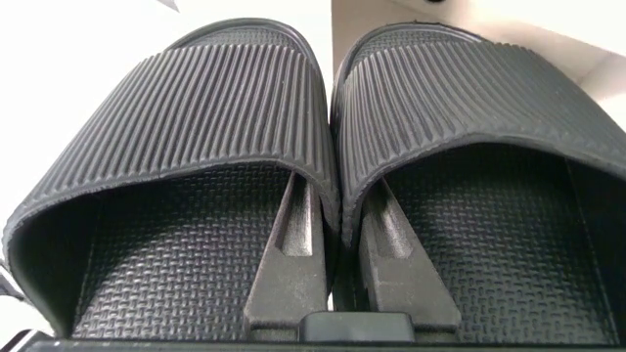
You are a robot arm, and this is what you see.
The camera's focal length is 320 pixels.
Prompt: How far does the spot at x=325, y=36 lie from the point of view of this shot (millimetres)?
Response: 374 mm

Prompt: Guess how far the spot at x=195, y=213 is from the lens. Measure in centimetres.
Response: 10.4 cm

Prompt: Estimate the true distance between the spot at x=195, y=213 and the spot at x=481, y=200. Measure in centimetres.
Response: 9.3 cm

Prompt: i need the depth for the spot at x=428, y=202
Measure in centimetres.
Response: 10.5 cm

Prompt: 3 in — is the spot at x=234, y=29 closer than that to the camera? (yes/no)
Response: no

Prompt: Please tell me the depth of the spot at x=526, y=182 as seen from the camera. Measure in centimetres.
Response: 10.6 cm

